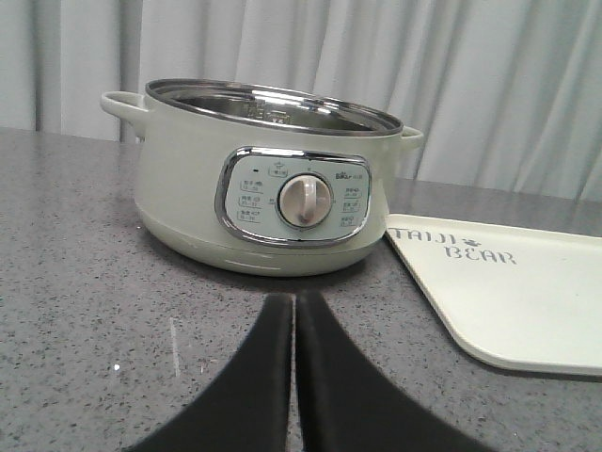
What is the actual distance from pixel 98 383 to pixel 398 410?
0.779ft

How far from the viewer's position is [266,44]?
712 millimetres

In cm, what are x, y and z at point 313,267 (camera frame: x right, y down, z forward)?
(1.9, 5.0, 37.8)

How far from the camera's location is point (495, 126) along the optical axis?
2.626 feet

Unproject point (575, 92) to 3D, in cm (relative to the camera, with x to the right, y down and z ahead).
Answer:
(47.9, -19.1, 79.0)

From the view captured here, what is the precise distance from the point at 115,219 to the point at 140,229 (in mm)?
34

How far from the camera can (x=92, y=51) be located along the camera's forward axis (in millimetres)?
694

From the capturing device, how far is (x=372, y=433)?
0.06 m

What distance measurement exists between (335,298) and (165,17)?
51.4 cm

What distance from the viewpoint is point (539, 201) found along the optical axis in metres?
0.80

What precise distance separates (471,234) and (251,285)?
0.31 meters

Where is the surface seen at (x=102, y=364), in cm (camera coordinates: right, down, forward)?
(-11.0, 9.3, 27.4)

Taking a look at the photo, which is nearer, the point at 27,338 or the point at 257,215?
the point at 27,338

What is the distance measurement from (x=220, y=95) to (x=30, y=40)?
1.232 ft

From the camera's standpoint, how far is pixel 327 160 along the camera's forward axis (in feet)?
1.11

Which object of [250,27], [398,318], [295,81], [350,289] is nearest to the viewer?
[398,318]

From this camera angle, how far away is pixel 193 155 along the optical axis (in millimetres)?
346

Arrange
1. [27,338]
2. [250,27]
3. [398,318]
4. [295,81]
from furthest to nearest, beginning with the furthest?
[295,81], [250,27], [398,318], [27,338]

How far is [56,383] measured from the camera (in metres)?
0.26

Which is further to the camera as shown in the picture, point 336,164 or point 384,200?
point 384,200

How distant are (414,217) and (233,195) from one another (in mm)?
300

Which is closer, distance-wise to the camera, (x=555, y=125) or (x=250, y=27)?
(x=250, y=27)

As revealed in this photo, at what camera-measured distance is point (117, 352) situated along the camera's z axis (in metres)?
0.29
